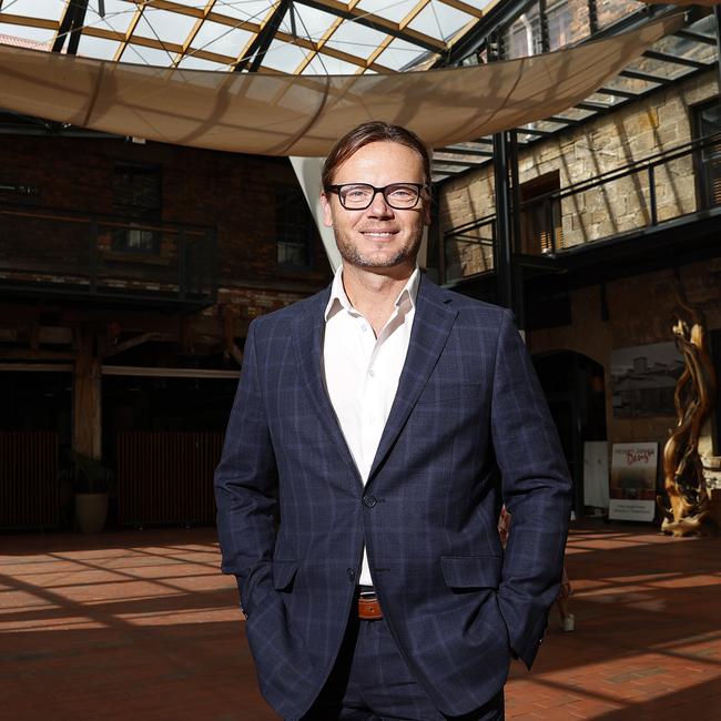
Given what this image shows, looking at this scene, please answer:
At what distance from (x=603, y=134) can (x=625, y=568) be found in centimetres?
852

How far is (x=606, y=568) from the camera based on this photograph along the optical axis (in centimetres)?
891

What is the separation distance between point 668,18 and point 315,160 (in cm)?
348

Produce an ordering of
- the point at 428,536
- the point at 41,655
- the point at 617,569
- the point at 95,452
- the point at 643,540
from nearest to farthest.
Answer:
the point at 428,536 → the point at 41,655 → the point at 617,569 → the point at 643,540 → the point at 95,452

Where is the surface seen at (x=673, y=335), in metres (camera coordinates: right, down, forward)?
(4.49, -0.36, 12.94)

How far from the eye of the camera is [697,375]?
12336 mm

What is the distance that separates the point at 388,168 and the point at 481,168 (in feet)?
53.3

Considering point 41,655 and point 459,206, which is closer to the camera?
point 41,655

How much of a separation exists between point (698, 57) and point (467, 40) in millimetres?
3480

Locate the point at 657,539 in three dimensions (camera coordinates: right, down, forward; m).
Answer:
(3.89, 2.35, 11.85)

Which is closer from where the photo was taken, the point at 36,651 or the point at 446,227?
the point at 36,651

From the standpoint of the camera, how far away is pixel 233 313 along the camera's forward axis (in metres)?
15.4

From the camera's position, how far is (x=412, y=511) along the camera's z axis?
164 centimetres

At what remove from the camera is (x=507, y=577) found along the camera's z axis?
163cm

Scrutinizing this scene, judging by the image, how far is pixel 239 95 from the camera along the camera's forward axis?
24.2ft

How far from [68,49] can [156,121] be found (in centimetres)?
660

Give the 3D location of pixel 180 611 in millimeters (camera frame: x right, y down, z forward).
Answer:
(-1373, 1914, 6883)

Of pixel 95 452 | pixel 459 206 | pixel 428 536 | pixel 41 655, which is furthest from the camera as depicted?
pixel 459 206

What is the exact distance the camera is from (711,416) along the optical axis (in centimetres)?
1265

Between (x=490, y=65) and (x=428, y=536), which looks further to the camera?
(x=490, y=65)

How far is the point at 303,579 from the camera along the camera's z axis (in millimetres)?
1699

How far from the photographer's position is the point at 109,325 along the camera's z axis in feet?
45.4

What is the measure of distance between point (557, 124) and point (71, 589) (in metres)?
11.4
